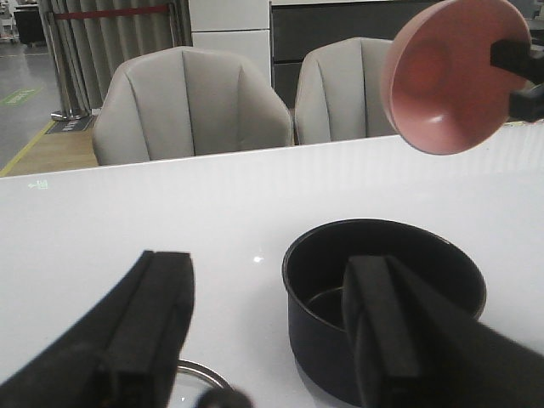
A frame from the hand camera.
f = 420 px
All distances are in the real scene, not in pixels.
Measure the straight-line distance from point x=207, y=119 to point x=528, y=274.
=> The actual distance between point x=207, y=119 and point x=528, y=274 is close to 79.6 cm.
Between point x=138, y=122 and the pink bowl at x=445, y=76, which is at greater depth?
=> Measured from the camera, the farther of point x=138, y=122 and the pink bowl at x=445, y=76 is point x=138, y=122.
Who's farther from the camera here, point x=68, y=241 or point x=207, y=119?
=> Seen from the camera, of point x=68, y=241 and point x=207, y=119 the further one is point x=207, y=119.
